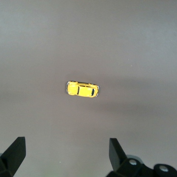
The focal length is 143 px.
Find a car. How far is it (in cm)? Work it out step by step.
Location: (83, 89)
Edges: (66, 87), (98, 91)
Size in pixels = sqrt((98 - 66)**2 + (91 - 87)**2) = 32 px
True size ~ 11.1 cm
Depth = focal length * true size / size in pixels = 143 * 11.1 / 32 = 49.6 cm
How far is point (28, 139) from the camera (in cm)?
56.0
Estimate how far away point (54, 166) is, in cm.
59.5
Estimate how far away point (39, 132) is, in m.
0.551
